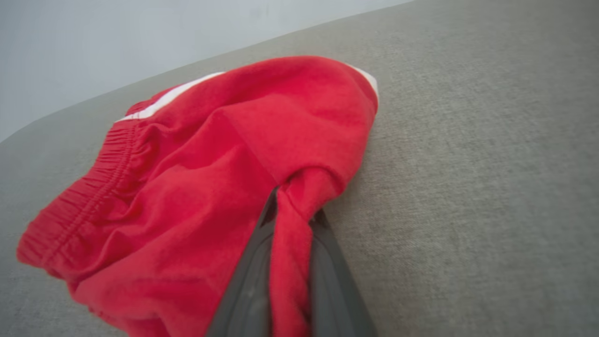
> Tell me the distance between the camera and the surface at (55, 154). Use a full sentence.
Looking through the camera, the surface at (55, 154) is about 21 cm away.
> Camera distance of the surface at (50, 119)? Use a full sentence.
The surface at (50, 119) sits 28 cm from the camera.
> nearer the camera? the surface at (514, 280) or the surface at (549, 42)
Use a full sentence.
Between the surface at (549, 42) and the surface at (514, 280), the nearer to the camera turns out to be the surface at (514, 280).
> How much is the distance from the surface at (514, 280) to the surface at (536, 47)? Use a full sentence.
The straight-line distance between the surface at (514, 280) and the surface at (536, 47) is 17 cm.
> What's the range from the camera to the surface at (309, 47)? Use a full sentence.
Relative to the camera, the surface at (309, 47) sits at a depth of 23 cm.
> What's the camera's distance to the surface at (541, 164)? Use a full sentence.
The surface at (541, 164) lies at roughly 10 cm from the camera.
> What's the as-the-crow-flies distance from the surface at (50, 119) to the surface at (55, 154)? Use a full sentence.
The vector from the surface at (50, 119) to the surface at (55, 154) has a length of 11 cm.
